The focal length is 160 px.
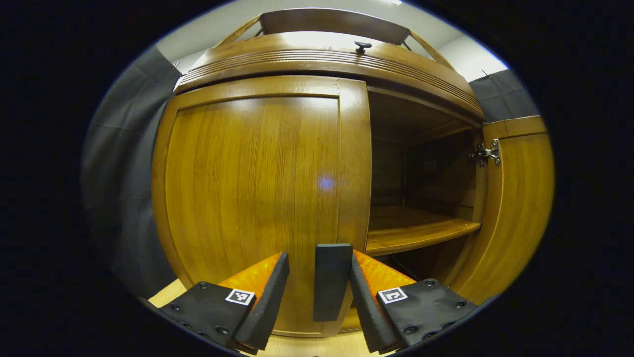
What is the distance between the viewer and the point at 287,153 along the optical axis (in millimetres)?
144

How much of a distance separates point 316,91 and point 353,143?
0.075 m

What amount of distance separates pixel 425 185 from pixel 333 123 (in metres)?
0.413

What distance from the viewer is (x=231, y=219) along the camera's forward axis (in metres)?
0.142

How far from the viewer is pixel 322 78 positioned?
0.143 metres

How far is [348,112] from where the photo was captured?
0.146m

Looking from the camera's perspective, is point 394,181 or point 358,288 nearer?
point 358,288

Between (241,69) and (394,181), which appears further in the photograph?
(394,181)

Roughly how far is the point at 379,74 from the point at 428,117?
13.9cm

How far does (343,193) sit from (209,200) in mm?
139

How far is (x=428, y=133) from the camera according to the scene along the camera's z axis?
31.6 cm

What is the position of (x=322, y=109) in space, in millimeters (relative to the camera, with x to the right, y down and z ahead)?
(6, -81, 144)

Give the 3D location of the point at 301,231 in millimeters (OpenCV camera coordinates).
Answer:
(-14, 56, 146)

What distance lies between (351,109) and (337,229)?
0.454ft

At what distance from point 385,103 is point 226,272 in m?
0.338

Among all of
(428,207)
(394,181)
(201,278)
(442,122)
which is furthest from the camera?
(394,181)

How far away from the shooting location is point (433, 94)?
0.152 metres

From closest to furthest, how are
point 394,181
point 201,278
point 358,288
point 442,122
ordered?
1. point 358,288
2. point 201,278
3. point 442,122
4. point 394,181

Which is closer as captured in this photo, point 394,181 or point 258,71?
point 258,71

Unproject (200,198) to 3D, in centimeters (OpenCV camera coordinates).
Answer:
(-12.6, 2.2, 13.8)

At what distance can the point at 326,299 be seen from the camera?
11.5 cm

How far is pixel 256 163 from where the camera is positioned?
142mm

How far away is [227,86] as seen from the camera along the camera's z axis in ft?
0.447
